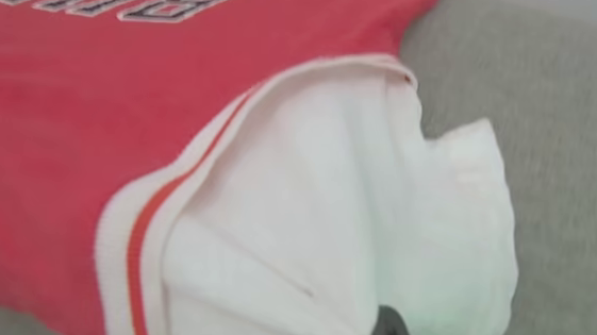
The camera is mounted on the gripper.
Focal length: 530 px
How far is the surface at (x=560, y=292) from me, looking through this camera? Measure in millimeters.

Depth: 181mm.

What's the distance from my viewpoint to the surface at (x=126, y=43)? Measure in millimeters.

Roughly 235mm from the viewpoint.

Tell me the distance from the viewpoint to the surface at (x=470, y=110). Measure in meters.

0.240m.

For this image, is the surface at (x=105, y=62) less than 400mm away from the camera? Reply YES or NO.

YES

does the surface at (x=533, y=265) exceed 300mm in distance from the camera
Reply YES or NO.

NO

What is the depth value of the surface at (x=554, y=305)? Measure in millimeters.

About 178mm from the camera.

